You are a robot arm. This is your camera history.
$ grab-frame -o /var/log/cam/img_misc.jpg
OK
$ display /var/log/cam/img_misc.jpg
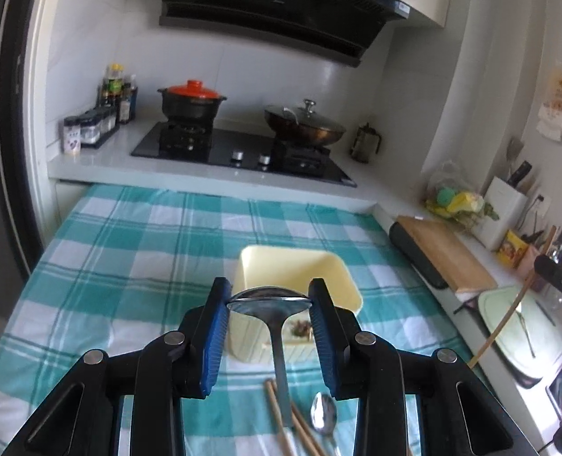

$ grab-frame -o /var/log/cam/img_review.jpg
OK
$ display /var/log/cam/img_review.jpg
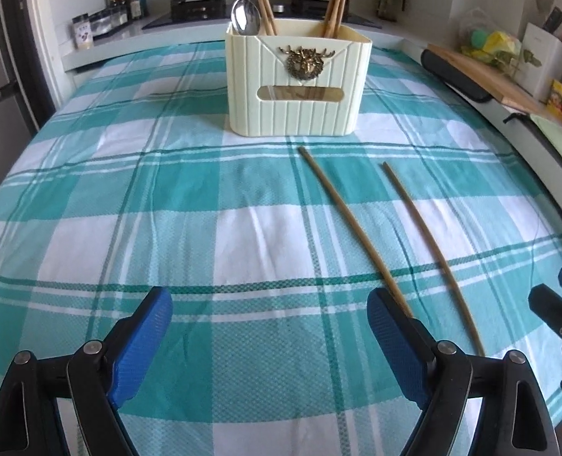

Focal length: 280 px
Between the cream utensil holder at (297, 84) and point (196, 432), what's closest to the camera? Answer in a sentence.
The cream utensil holder at (297, 84) and point (196, 432) differ in depth, and the closer of them is point (196, 432).
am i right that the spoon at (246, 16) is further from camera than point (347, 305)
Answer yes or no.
yes
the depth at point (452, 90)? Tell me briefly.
Point (452, 90) is at a depth of 50.5 cm.
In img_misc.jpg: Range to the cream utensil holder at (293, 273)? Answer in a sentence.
The scene depth at the cream utensil holder at (293, 273) is 43.9 cm.
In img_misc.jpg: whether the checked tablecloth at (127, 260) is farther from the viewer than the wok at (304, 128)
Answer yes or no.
no
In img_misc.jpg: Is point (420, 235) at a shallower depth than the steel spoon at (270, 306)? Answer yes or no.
no
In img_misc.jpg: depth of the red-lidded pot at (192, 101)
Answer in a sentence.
From where the picture was taken, the red-lidded pot at (192, 101) is about 78.5 cm away.
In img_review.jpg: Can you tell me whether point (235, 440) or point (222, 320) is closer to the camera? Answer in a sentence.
In the comparison between point (235, 440) and point (222, 320), the closer to the camera is point (235, 440).
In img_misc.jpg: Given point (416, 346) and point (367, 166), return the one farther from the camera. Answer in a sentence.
When point (416, 346) and point (367, 166) are compared by camera distance, the farther is point (367, 166).
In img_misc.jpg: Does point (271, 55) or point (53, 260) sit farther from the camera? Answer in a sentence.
Measured from the camera, the farther of point (271, 55) and point (53, 260) is point (271, 55).
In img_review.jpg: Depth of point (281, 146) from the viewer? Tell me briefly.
The scene depth at point (281, 146) is 30.5 cm.
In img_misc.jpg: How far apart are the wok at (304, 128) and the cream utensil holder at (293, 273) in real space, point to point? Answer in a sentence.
The actual distance between the wok at (304, 128) and the cream utensil holder at (293, 273) is close to 58.4 cm.
